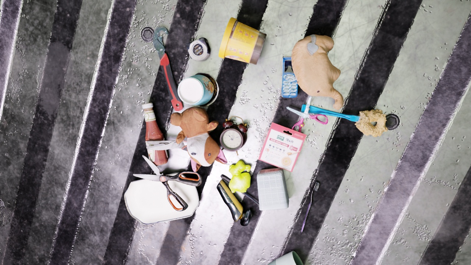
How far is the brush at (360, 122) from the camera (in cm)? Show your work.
Edge pixels: (304, 111), (386, 117)
Physical size parallel to the image plane ≈ 24.5 cm
Size in pixels = sqrt((386 - 304)^2 + (117 - 111)^2) = 82 px
Focal length ≈ 340 px
Distance from the camera = focal length * physical size / size in pixels = 340 * 24.5 / 82 = 101.6 cm
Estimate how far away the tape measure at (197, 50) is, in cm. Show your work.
Edge pixels: (201, 37), (200, 61)
Physical size parallel to the image plane ≈ 7.4 cm
Size in pixels = sqrt((201 - 200)^2 + (61 - 37)^2) = 24 px
Distance from the camera = focal length * physical size / size in pixels = 340 * 7.4 / 24 = 104.8 cm
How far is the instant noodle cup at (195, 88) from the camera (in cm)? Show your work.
Edge pixels: (177, 89), (218, 89)
Physical size parallel to the image plane ≈ 12.6 cm
Size in pixels = 218 - 177 = 41 px
Distance from the camera = focal length * physical size / size in pixels = 340 * 12.6 / 41 = 104.5 cm
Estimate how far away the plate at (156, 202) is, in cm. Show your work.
Edge pixels: (124, 201), (199, 201)
Physical size parallel to the image plane ≈ 25.5 cm
Size in pixels = 199 - 124 = 75 px
Distance from the camera = focal length * physical size / size in pixels = 340 * 25.5 / 75 = 115.6 cm
